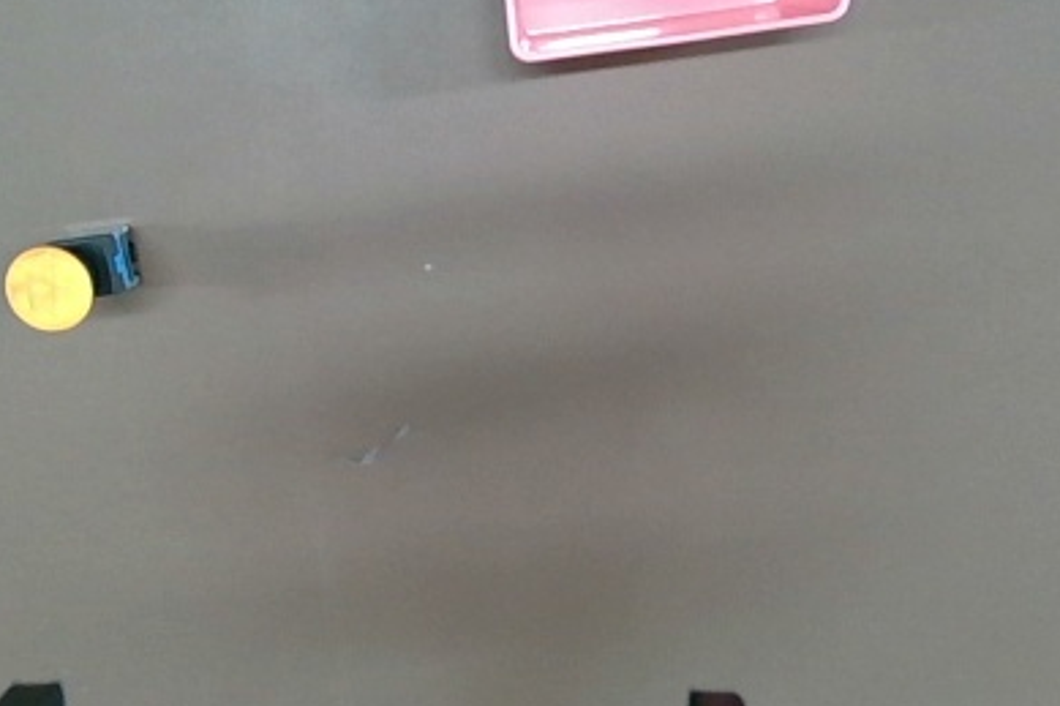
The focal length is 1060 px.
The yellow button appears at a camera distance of 46.9cm.
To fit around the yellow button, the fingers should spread 4.0cm.
